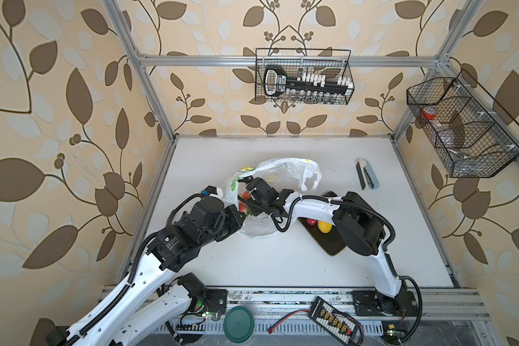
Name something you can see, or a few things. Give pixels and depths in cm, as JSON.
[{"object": "grey blue stapler", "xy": [365, 173], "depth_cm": 104.3}]
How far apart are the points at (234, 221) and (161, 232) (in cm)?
18.0
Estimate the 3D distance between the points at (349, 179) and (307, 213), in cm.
50.9
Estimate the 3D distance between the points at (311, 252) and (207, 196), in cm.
49.6
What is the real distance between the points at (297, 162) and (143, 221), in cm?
71.0
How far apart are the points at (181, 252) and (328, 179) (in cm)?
74.6
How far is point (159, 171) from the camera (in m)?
1.16
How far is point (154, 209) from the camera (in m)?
0.98
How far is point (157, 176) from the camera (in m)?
1.14
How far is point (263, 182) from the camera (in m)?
0.75
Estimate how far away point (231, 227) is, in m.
0.62
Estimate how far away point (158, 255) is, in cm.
49.3
